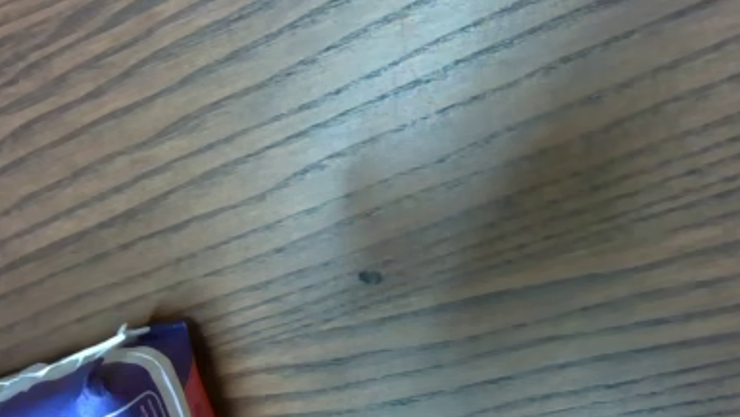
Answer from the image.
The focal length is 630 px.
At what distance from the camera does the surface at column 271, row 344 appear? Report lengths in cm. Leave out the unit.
20.4
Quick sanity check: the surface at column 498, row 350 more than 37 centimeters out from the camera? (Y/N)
N
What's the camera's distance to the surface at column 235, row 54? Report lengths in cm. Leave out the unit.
18.8
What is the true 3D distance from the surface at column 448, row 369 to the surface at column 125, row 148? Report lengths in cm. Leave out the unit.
12.4
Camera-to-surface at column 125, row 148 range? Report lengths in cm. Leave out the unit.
20.0
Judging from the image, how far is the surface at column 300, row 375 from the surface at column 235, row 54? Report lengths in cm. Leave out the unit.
10.3
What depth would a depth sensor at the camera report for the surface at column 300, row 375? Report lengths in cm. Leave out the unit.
20.4
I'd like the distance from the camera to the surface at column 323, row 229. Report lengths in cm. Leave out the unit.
19.3
